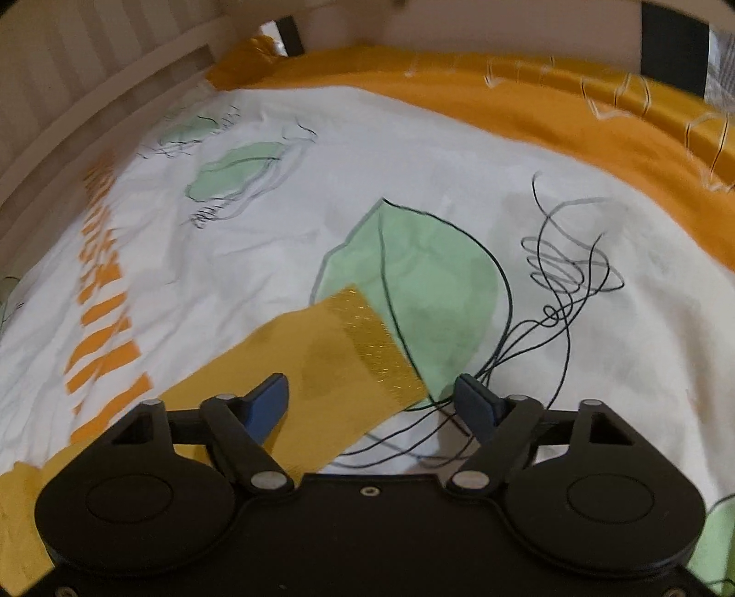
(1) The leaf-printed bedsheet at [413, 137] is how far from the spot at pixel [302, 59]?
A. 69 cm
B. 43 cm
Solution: B
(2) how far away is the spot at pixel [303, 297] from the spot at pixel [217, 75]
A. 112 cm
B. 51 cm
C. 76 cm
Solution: C
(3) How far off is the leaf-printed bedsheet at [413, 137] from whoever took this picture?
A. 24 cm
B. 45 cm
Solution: A
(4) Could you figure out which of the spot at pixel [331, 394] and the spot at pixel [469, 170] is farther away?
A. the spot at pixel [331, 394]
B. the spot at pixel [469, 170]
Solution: B
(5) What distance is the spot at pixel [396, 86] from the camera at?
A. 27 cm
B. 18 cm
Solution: A
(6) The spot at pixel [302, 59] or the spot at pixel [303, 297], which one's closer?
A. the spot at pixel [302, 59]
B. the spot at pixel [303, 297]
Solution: B
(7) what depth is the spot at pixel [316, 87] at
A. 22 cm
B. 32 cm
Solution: B
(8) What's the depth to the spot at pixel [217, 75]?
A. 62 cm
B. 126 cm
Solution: A
